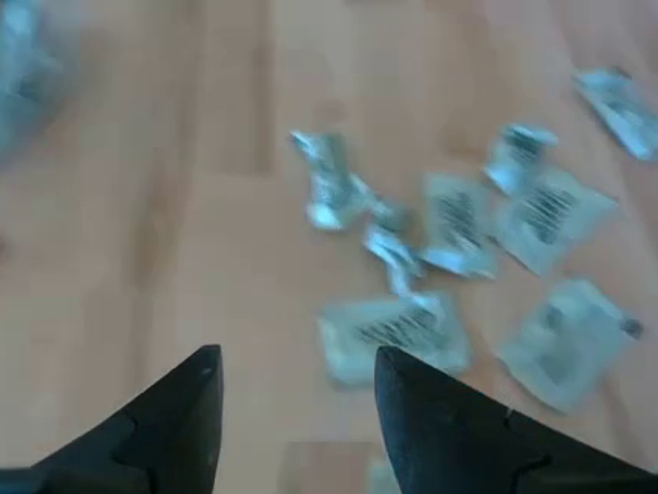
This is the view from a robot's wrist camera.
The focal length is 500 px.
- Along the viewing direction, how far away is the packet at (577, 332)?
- roughly 20.8 centimeters
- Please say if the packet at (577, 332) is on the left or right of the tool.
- right
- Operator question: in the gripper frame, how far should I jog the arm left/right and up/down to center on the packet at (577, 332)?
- 12.5 centimeters right / 3.6 centimeters down
